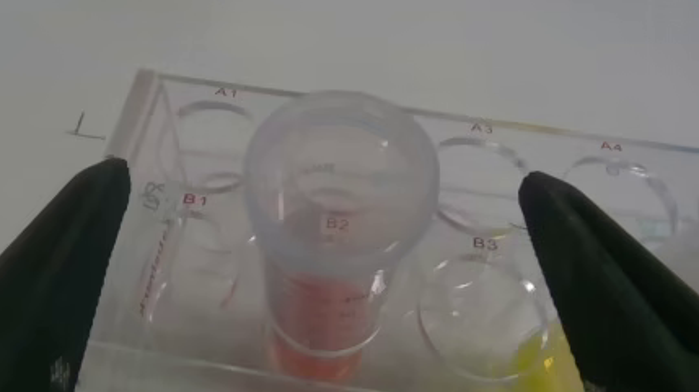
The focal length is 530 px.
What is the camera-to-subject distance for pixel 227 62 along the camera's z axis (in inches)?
9.68

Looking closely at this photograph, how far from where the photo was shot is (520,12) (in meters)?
0.293

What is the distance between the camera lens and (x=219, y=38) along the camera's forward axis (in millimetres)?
253

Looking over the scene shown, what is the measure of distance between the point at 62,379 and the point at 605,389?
0.297 feet

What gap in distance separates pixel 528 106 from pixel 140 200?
0.590 feet

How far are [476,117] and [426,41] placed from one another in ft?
0.174

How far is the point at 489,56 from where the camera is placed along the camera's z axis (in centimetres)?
27.3

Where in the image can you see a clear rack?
(162, 166)

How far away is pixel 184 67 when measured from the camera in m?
0.241

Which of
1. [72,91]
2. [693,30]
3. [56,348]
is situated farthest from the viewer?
[693,30]

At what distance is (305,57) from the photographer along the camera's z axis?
0.254 metres

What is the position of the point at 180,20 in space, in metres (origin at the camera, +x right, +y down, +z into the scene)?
(-0.085, -0.088, 0.257)

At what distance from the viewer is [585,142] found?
0.245 meters

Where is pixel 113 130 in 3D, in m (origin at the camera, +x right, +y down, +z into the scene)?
(-0.102, -0.028, 0.217)

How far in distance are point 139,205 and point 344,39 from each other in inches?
5.13

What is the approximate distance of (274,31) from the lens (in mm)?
261

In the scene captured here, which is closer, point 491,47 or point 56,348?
point 56,348
